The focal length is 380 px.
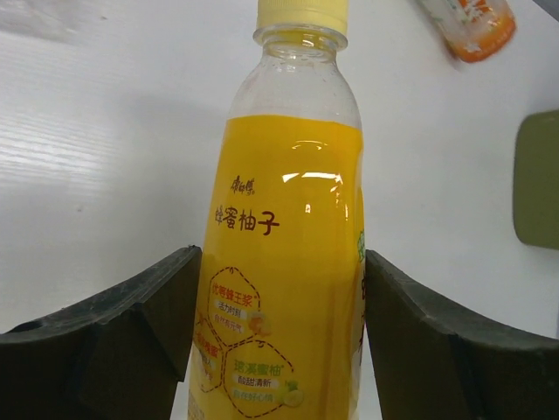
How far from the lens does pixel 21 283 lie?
234 millimetres

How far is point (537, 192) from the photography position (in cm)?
50.4

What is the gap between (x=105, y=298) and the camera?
9.4 centimetres

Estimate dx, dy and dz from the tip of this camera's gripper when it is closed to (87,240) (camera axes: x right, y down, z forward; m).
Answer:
(-0.126, 0.002, 0.103)

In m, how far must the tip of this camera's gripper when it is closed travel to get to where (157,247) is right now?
0.155

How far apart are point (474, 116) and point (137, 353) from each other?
50.1cm

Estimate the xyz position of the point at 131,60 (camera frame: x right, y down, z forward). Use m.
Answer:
(-0.100, -0.101, 0.261)

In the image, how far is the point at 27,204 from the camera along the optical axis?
0.234 metres

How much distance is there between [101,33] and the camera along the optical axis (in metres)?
0.251

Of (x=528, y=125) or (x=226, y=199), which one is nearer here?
(x=226, y=199)

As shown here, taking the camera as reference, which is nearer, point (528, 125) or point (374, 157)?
point (374, 157)

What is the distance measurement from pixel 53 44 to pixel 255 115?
0.190 meters

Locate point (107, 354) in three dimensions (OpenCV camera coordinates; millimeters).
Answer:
(-34, 29, 76)

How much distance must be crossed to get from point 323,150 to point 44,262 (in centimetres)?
20.8

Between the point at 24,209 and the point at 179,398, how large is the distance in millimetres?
172

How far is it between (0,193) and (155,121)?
104 millimetres

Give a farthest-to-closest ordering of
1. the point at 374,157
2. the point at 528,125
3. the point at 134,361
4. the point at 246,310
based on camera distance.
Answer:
the point at 528,125 → the point at 374,157 → the point at 246,310 → the point at 134,361

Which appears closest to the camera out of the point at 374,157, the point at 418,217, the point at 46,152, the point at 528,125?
the point at 46,152

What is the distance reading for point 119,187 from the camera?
0.261 metres

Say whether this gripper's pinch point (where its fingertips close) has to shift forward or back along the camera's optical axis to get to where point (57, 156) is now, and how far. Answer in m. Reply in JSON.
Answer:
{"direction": "forward", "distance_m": 0.092}

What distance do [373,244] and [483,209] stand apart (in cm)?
20.8

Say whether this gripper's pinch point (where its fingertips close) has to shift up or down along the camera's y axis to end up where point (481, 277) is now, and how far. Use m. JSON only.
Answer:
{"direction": "down", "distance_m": 0.073}

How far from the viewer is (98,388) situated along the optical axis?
2.87 inches

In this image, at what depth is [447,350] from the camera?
62mm

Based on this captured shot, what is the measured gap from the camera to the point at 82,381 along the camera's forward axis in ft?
0.221

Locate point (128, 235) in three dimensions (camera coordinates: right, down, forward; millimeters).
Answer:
(-104, 18, 265)

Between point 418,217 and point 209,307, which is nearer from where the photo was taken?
point 209,307
